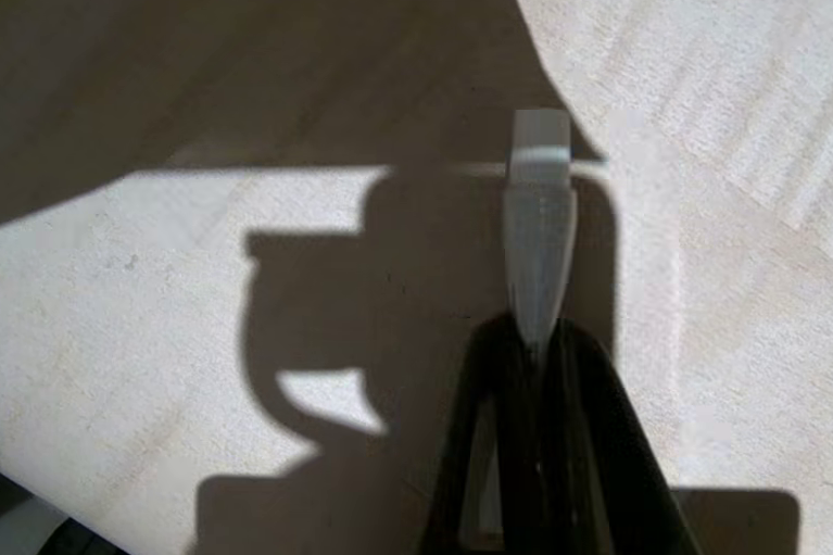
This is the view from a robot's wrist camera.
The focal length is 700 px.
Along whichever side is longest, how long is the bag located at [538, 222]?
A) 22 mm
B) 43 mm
B
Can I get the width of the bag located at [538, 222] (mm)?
12 mm
